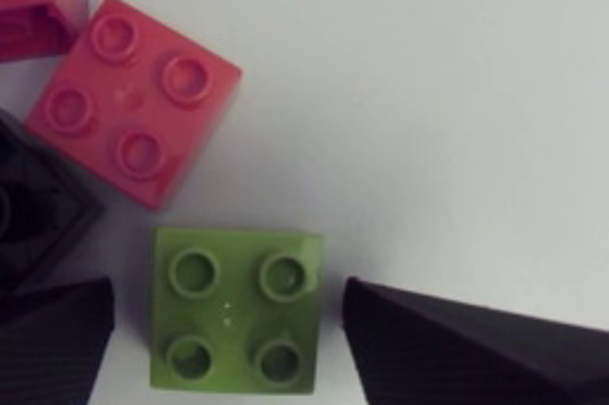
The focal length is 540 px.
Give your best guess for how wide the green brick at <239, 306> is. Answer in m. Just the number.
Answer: 0.031
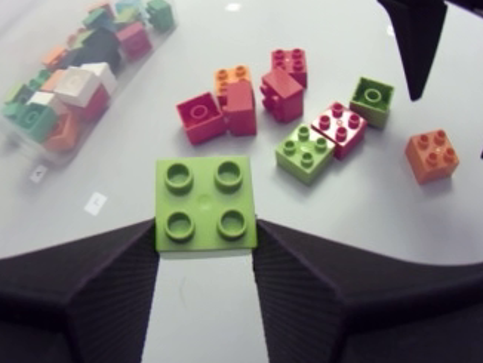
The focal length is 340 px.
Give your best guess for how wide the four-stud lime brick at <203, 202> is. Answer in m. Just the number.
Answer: 0.030
